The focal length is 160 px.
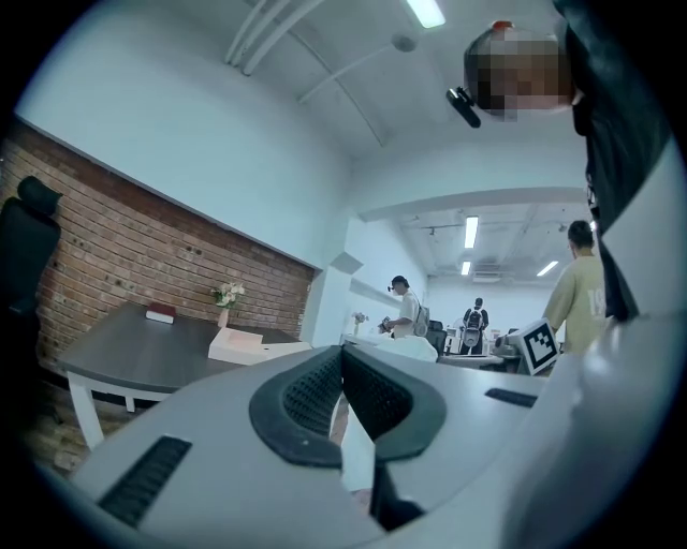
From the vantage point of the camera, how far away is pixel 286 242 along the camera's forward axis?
4.290 ft

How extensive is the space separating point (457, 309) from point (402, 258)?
10.378 feet

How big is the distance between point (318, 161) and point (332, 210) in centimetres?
56.8

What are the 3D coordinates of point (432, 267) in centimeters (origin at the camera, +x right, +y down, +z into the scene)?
(301.2, -13.3, 502.4)

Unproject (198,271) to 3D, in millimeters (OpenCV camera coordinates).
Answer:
(-975, 2, 883)

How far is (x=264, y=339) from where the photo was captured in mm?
984

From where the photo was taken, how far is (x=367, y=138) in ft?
5.737

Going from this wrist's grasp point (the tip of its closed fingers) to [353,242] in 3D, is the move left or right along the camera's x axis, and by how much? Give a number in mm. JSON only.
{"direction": "right", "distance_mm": 113}

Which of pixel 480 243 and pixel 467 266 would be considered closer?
pixel 480 243

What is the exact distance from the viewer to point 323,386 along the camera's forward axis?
85 millimetres

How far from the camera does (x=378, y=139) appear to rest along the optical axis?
1.689 meters

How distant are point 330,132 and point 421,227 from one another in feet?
8.588

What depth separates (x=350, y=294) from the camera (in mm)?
2292

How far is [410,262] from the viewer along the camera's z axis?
4026 mm

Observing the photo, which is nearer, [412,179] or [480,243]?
[412,179]

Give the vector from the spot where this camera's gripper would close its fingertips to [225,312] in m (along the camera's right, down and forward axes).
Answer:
(-0.800, 0.228, 0.839)

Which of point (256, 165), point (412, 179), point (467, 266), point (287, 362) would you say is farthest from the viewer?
point (467, 266)

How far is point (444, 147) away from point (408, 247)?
110.46 inches

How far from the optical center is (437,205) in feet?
4.347

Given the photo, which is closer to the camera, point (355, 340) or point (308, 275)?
point (308, 275)

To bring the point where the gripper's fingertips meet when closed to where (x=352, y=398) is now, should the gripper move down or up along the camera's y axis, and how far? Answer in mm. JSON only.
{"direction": "down", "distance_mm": 34}

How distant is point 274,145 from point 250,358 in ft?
5.149

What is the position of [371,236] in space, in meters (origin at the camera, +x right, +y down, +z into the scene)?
(0.462, -0.547, 2.460)

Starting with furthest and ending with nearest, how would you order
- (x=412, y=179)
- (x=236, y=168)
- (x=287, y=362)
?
(x=412, y=179) > (x=236, y=168) > (x=287, y=362)

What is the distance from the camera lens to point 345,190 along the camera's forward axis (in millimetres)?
1921

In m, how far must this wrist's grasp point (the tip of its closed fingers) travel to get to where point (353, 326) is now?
2.198

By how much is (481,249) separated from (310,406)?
16.496ft
